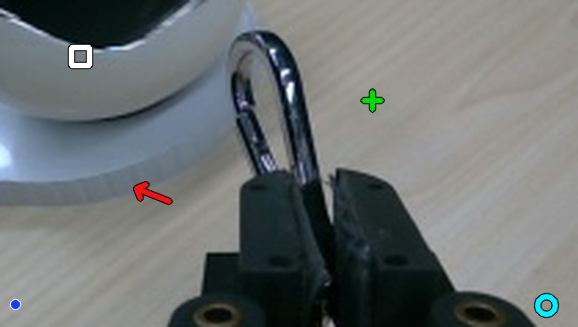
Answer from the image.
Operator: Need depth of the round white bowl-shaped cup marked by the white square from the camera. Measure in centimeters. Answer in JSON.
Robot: {"answer_cm": 19.6}
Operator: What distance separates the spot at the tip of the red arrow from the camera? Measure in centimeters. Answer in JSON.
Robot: {"answer_cm": 25.3}
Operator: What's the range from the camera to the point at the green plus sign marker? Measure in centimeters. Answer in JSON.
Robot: {"answer_cm": 29.1}
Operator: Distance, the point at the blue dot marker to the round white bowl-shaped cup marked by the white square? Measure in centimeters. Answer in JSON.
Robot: {"answer_cm": 10.0}
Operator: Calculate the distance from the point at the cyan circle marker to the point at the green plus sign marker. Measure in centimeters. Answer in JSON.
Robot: {"answer_cm": 12.3}
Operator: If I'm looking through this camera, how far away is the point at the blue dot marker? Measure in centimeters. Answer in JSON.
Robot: {"answer_cm": 22.2}
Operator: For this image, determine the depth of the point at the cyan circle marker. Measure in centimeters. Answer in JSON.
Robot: {"answer_cm": 21.5}
